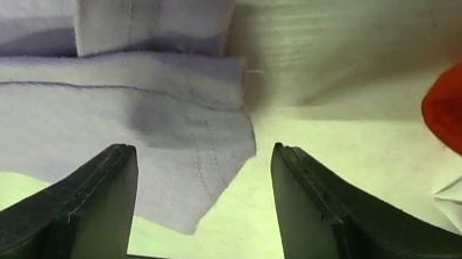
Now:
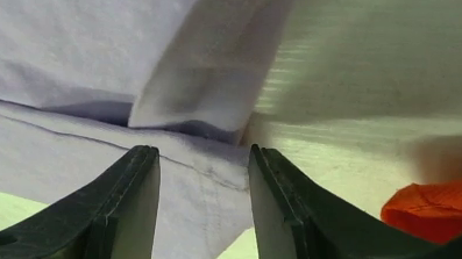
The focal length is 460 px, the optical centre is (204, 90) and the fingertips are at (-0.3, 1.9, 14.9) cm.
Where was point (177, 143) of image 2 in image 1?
[144, 67]
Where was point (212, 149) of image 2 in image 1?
[190, 66]
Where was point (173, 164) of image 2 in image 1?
[146, 94]
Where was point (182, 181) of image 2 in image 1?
[161, 115]
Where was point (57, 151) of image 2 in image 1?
[4, 107]
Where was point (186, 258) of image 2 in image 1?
[183, 205]
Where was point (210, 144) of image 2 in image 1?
[186, 60]
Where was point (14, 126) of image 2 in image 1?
out of view
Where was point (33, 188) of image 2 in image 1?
out of view
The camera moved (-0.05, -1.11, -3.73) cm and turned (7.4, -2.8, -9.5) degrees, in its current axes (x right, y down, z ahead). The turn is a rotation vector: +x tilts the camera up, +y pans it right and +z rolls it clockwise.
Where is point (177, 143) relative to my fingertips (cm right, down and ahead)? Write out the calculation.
Match in image 1: (144, 67)
Lens distortion: small
With the camera's turn undone = (144, 67) rotated by (-7.4, 2.8, 9.5) degrees = (166, 119)
Disparity in y = 119 - 143 = -24 px
Pixels from centre = 119 - 90 = 29 px
Depth = (focal length * move down - pixels from centre * move ahead) / disparity = (460 * (-1.11) - 29 * (-3.73)) / (-24) = (-510.6 - (-108.17)) / (-24) = -402.43 / (-24) = 16.8 cm
Right of the camera = (x - centre x) * depth / focal length = (177 - 204) * 16.8 / 460 = -1.0 cm
Down from the camera = (y - centre y) * depth / focal length = (143 - 90) * 16.8 / 460 = 1.9 cm
From the fingertips = (right, down, depth) - fingertips = (-1.0, 1.9, 16.8) - (-0.3, 1.9, 14.9) = (-0.7, 0.0, 1.9) cm
Would the fingertips close on that exact spot? maybe
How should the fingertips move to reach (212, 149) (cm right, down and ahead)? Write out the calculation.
Match in image 1: (190, 66)
Lens distortion: small
With the camera's turn undone = (190, 66) rotated by (-7.4, 2.8, 9.5) degrees = (212, 125)
Disparity in y = 125 - 149 = -24 px
Pixels from centre = 125 - 90 = 35 px
Depth = (focal length * move down - pixels from centre * move ahead) / disparity = (460 * (-1.11) - 35 * (-3.73)) / (-24) = (-510.6 - (-130.55)) / (-24) = -380.05 / (-24) = 15.8 cm
Right of the camera = (x - centre x) * depth / focal length = (212 - 204) * 15.8 / 460 = 0.3 cm
Down from the camera = (y - centre y) * depth / focal length = (149 - 90) * 15.8 / 460 = 2.0 cm
From the fingertips = (right, down, depth) - fingertips = (0.3, 2.0, 15.8) - (-0.3, 1.9, 14.9) = (0.6, 0.1, 0.9) cm
Would the fingertips close on that exact spot? yes
